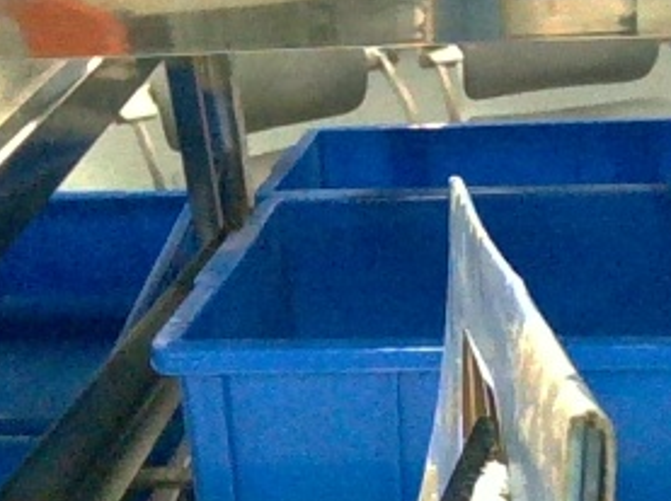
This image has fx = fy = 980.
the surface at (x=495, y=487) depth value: 8.2 cm
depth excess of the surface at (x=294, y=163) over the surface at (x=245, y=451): 44.9 cm
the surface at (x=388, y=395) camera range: 55.2 cm
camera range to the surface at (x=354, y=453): 57.1 cm
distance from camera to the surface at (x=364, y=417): 56.1 cm
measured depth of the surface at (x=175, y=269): 126.7 cm
